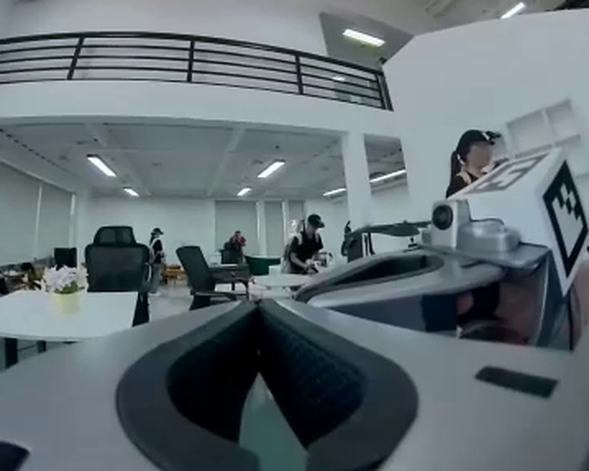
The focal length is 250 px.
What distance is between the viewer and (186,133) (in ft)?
10.199

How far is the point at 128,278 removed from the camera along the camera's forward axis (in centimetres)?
168.8

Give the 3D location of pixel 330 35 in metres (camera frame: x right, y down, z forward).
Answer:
(0.935, -4.217, 4.260)

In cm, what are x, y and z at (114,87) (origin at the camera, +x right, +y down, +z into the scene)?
(-197.6, -157.9, 195.4)

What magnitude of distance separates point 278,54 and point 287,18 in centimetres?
97.0

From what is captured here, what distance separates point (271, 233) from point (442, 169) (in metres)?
4.372

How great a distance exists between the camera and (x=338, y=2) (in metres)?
3.504

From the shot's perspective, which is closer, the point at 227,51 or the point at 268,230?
the point at 227,51

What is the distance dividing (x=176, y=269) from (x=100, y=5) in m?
5.829

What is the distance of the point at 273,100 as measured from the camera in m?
2.769

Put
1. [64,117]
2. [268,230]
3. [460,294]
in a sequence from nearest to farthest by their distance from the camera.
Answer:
[460,294]
[64,117]
[268,230]

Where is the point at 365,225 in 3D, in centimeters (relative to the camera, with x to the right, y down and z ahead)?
(92.2, -11.4, 324.7)

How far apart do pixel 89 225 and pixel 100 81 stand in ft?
16.184

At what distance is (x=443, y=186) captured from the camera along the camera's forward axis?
295.1 cm

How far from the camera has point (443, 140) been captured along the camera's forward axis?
112.67 inches

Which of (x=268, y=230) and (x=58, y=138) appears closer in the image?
(x=58, y=138)

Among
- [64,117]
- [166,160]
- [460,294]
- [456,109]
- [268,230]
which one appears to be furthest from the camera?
[268,230]

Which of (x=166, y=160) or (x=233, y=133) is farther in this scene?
(x=166, y=160)

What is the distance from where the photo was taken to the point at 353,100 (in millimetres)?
3692

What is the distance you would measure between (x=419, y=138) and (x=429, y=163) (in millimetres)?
407

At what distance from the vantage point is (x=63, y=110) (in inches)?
68.53

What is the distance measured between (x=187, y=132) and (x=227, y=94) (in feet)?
3.117

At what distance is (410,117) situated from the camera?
330.3cm
